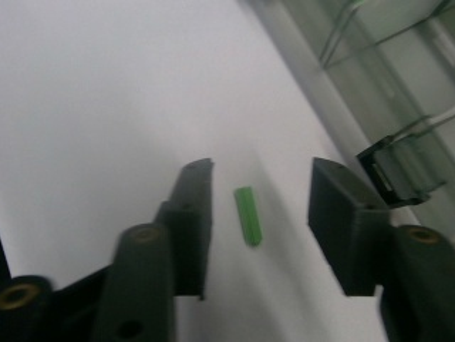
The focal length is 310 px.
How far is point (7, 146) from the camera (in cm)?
14.6
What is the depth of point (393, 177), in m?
0.12
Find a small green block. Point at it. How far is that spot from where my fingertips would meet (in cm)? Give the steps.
Where the fingertips would meet: pixel (257, 188), depth: about 11.2 cm
Small green block: pixel (245, 195), depth: about 13.6 cm
Ahead = object depth - fingertip depth = 13.6 - 11.2 = 2.4 cm
Right of the fingertips: about -0.3 cm
Down from the fingertips: about 0.5 cm
Distance = sqrt(ahead^2 + right^2 + down^2) = sqrt(2.4^2 + (-0.3)^2 + 0.5^2) = 2.5 cm
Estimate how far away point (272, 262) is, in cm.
13.3
